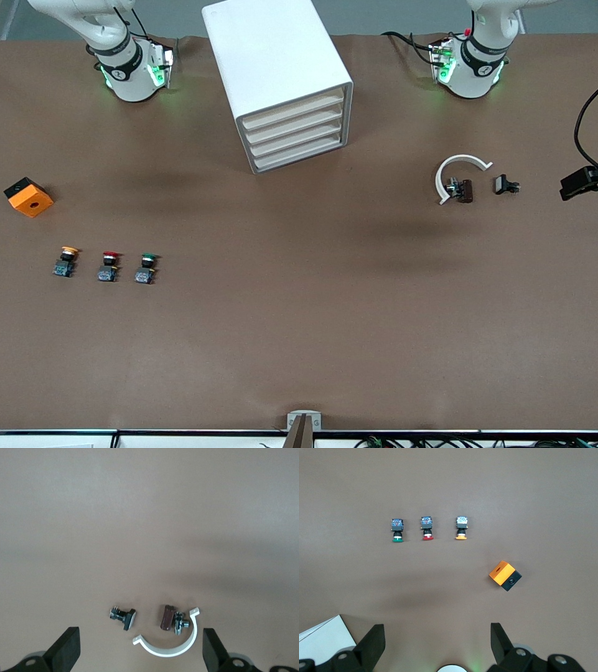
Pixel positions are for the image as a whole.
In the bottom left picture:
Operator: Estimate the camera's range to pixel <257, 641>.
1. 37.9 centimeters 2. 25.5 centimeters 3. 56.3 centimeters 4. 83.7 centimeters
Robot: 3
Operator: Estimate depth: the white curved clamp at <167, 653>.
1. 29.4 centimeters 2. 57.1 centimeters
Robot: 2
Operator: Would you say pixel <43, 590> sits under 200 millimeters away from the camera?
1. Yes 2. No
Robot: 2
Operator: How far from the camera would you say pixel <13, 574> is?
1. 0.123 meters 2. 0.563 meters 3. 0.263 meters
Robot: 2
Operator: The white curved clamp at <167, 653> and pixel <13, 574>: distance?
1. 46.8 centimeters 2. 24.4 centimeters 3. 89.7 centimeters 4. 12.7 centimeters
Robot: 1
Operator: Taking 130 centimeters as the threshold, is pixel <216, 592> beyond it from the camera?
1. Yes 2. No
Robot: 2
